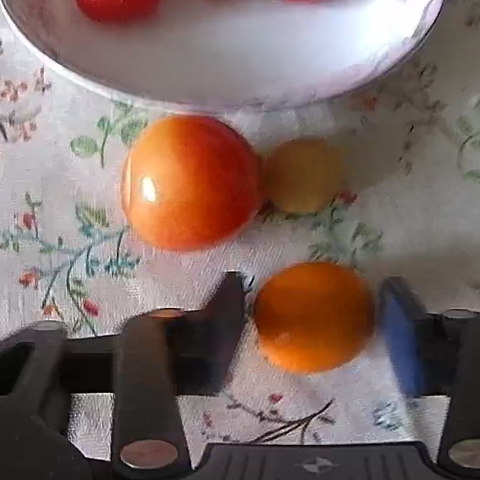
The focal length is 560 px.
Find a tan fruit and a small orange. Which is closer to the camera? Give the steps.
Tan fruit: pixel (302, 174), depth ≈ 18.0 cm
Small orange: pixel (313, 316), depth ≈ 14.5 cm
Comparison: 14.5 < 18.0
Answer: small orange
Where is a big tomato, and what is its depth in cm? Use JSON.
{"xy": [190, 182], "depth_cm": 14.8}
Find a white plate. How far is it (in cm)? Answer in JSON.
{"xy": [393, 31], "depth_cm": 21.1}
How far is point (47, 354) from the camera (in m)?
0.081
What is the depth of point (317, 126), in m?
0.207
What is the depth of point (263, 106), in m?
0.171
